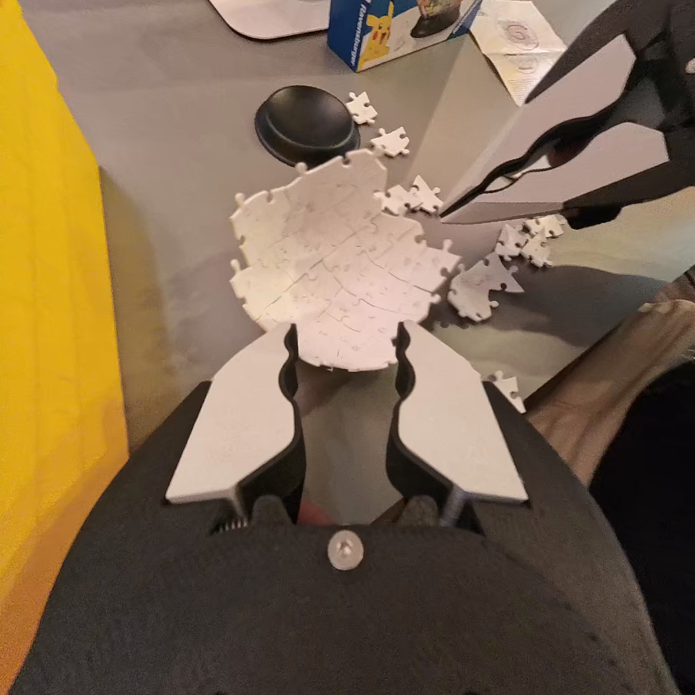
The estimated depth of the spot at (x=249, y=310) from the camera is 6.0 inches.
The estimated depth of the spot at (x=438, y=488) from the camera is 2.5 inches.
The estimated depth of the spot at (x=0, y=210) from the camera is 3.8 inches.
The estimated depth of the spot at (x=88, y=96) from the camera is 8.7 inches.
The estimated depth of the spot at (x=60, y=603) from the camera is 1.8 inches.
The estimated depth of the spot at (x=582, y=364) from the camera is 9.8 inches.
